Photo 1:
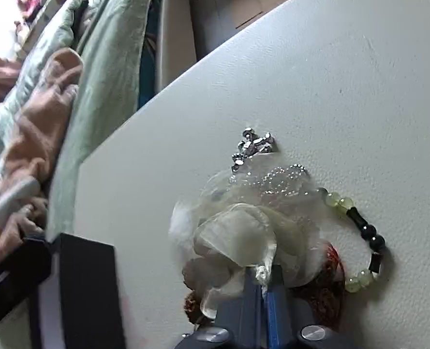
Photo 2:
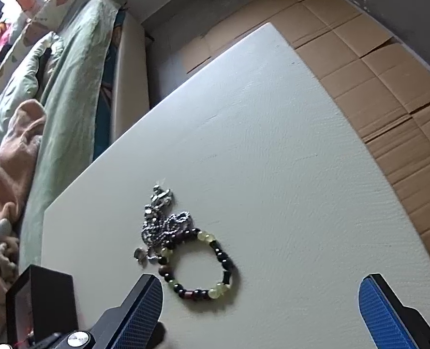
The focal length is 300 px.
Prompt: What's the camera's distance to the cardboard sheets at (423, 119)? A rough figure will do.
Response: 22 inches

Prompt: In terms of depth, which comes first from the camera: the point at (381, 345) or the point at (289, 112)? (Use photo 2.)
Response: the point at (381, 345)

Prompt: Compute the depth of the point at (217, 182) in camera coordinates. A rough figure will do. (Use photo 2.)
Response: 9 inches

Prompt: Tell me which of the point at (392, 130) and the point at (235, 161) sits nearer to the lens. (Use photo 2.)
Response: the point at (235, 161)

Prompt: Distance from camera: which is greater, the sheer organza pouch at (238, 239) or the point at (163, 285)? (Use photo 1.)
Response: the point at (163, 285)

